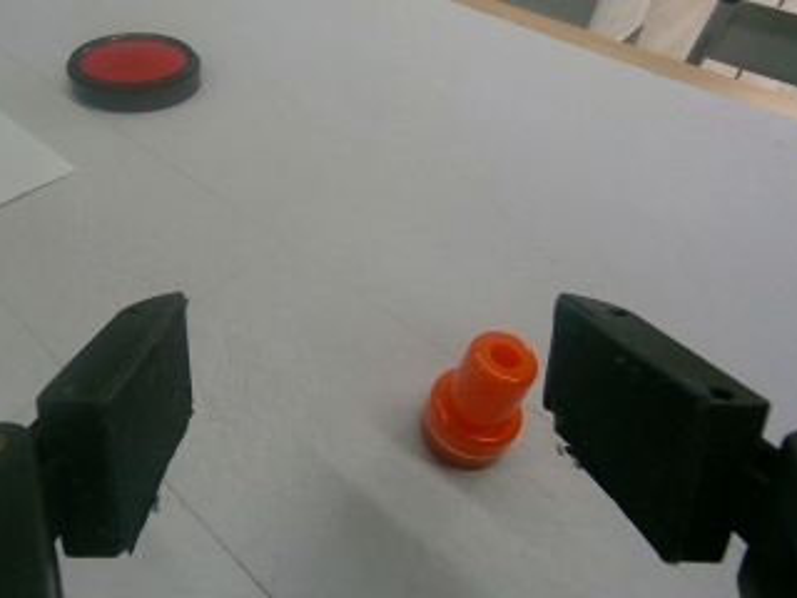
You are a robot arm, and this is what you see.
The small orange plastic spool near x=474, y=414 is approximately 1.0 in in width.
